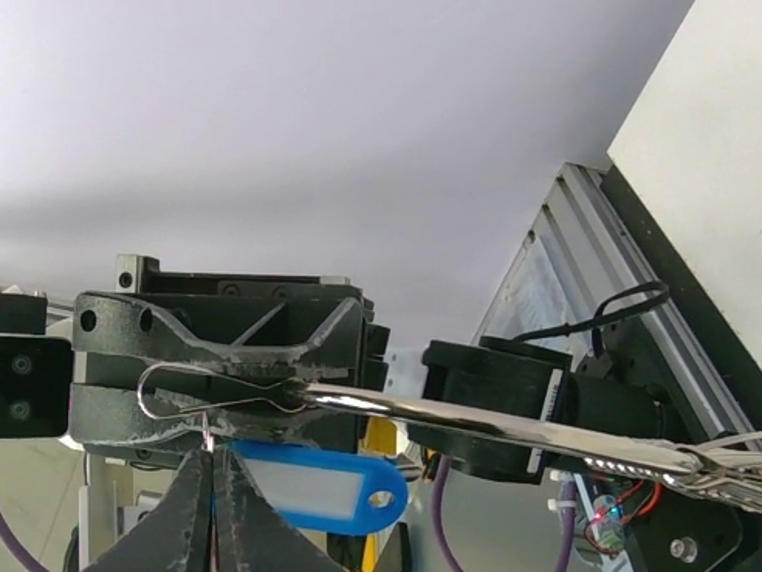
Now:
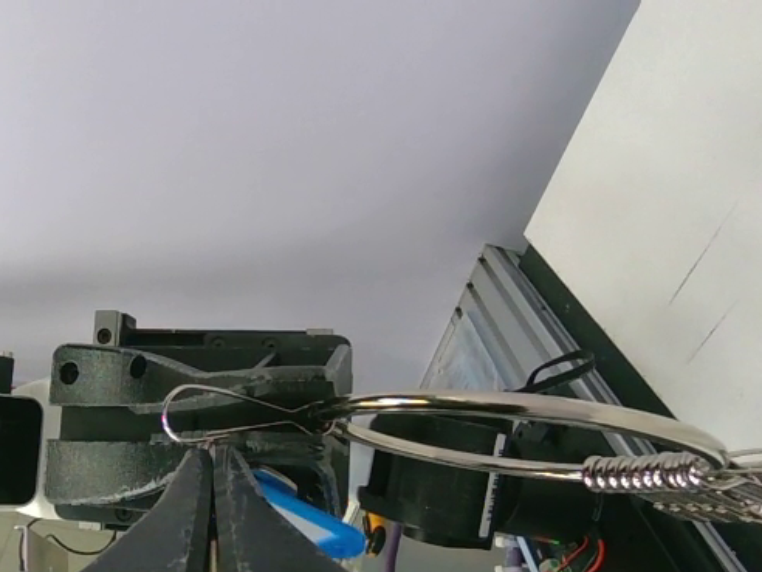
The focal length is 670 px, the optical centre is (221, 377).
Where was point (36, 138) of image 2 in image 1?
[93, 57]
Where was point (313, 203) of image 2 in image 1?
[379, 120]
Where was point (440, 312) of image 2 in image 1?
[510, 235]
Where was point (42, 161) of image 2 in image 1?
[100, 81]
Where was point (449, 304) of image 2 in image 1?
[521, 227]
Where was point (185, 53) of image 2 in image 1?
out of view
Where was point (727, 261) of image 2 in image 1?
out of view
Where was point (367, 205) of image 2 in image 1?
[437, 121]
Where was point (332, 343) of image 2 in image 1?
moved
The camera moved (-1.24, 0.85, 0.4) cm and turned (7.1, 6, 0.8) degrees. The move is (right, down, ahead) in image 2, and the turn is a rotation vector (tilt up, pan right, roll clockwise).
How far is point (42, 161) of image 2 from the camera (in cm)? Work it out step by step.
Same point in image 1: (100, 81)
Lens distortion: small
Without the rotation = (100, 81) rotated by (-7.1, -6, -0.8) degrees = (30, 172)
Disparity in x = 30 - 42 = -12 px
Pixels from centre = 30 - 221 = -191 px
Depth = (focal length * move right - pixels from centre * move ahead) / disparity = (670 * (-1.24) - (-191) * 0.4) / (-12) = (-830.8 - (-76.4)) / (-12) = -754.4 / (-12) = 62.9 cm
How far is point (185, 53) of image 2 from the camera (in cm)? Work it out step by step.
Same point in image 1: out of view, so can't triangulate
Estimated depth: about 57.4 cm
